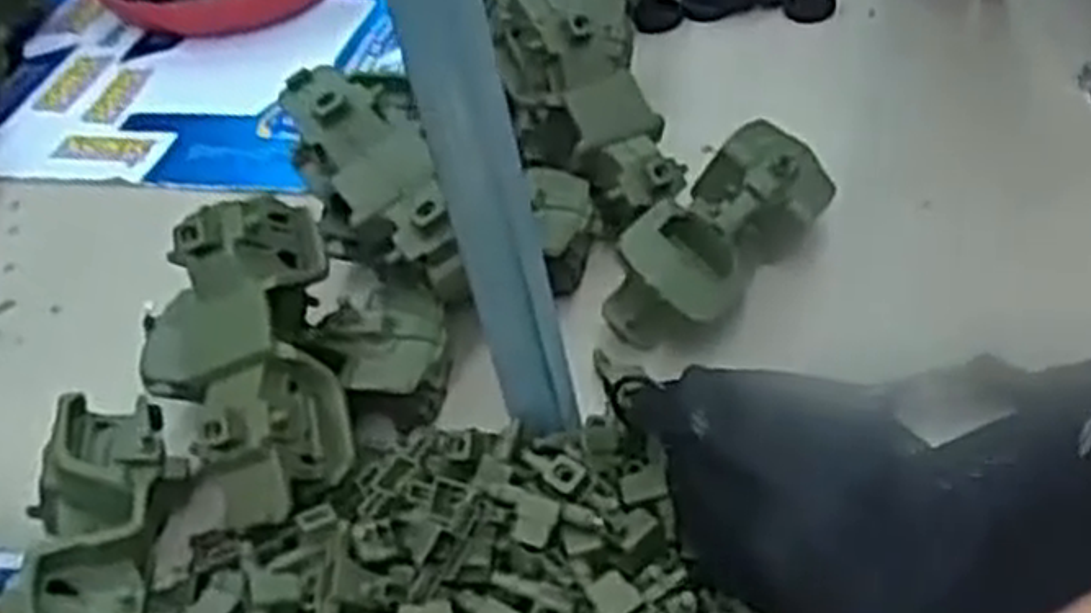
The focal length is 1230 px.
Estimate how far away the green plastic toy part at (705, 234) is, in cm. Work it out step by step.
Edge pixels: (612, 333), (815, 154)
Real size ~ 17.8 cm
Size in pixels = sqrt((815 - 612)**2 + (333 - 154)**2) = 271 px
Depth = focal length * real size / size in pixels = 1230 * 17.8 / 271 = 80.8 cm
